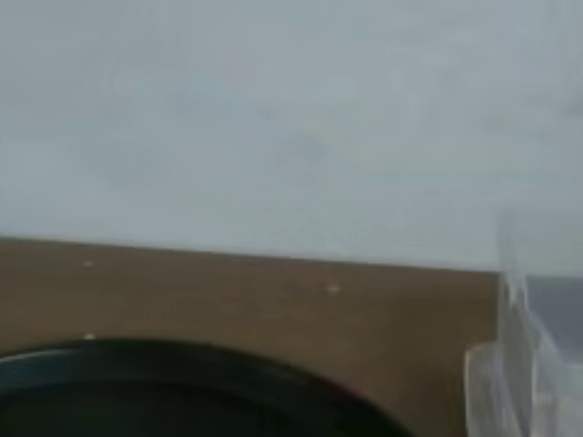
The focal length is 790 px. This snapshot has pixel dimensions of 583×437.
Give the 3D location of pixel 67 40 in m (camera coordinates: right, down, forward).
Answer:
(-0.179, -0.142, 0.613)

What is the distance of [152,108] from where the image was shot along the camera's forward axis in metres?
0.626

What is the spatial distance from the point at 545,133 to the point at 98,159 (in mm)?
348

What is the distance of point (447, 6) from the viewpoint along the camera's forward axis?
1.873 ft

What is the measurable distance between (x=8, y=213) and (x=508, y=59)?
42.9cm

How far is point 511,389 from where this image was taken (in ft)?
1.267

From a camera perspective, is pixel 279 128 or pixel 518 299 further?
pixel 279 128

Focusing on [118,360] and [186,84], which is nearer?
[118,360]

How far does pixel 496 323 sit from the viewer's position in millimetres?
562

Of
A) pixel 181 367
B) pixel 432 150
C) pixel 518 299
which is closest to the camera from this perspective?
pixel 518 299

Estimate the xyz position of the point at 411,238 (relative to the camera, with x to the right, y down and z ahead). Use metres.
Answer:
(0.092, 0.015, 0.639)

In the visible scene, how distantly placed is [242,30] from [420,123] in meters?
0.150

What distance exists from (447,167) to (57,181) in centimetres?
32.0

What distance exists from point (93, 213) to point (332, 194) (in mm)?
205

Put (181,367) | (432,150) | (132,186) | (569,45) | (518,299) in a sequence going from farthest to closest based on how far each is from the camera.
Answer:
(132,186)
(432,150)
(569,45)
(181,367)
(518,299)

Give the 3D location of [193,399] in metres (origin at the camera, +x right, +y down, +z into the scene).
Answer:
(-0.058, 0.105, 0.460)

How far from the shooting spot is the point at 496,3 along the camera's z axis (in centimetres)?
56.6

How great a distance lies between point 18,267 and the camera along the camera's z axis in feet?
2.060

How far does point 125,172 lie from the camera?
25.55 inches

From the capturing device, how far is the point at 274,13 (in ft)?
1.924

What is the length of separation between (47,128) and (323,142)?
22.9cm

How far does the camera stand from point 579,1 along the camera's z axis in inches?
22.02

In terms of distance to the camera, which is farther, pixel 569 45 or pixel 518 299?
pixel 569 45
